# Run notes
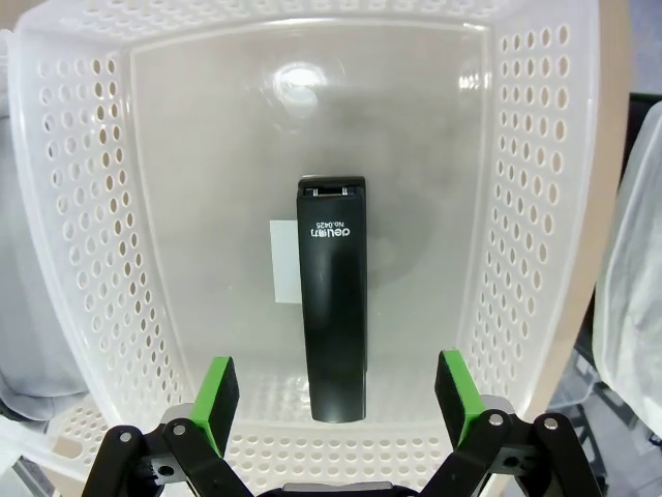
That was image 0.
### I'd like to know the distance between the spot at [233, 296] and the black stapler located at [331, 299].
0.080 m

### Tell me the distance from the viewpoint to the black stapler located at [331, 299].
0.158 m

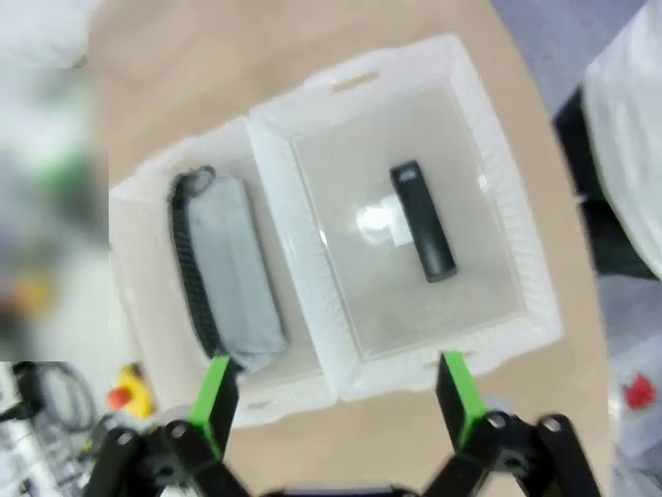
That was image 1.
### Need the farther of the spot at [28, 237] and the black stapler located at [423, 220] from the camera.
the spot at [28, 237]

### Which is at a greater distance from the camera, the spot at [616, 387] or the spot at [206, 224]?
the spot at [616, 387]

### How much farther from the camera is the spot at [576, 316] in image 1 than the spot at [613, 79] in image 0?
0.190 m

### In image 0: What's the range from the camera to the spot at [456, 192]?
0.183 m

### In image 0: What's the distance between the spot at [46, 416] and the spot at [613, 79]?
0.426 m

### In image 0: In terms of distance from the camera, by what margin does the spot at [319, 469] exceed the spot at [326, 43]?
0.071 m

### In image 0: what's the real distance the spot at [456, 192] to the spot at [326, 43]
0.098 m

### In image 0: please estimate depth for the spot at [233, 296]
0.213 m

